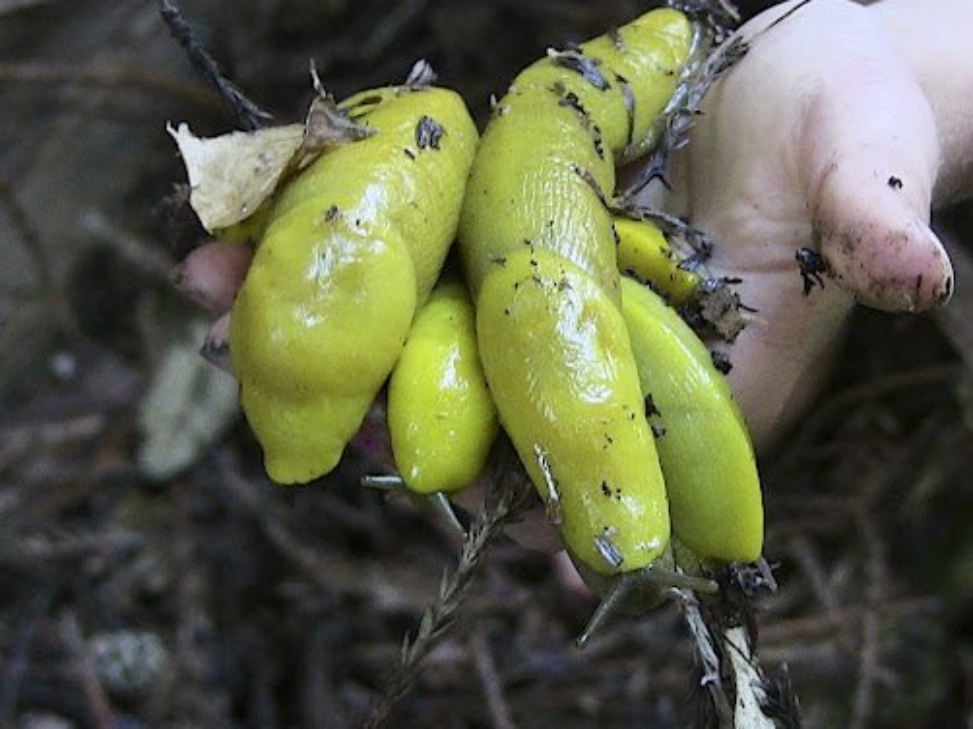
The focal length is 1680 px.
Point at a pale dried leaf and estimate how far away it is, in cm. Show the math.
Position in the image: (235, 169)
Opposite edges: (190, 192), (301, 136)
Apparent size = √((301 - 190)² + (192 - 136)²) = 124 px
Actual size ≈ 2.4 cm
Depth = focal length × actual size / apparent size = 1680 × 2.4 / 124 = 32.5 cm
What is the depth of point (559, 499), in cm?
28.8
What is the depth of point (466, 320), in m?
0.317
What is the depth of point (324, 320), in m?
0.291
